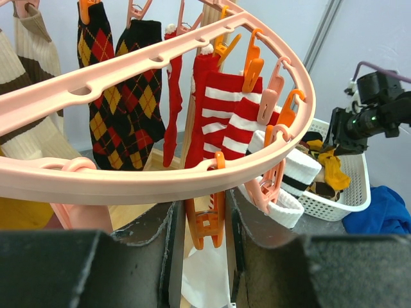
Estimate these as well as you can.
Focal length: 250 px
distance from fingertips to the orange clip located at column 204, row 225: 0.022 m
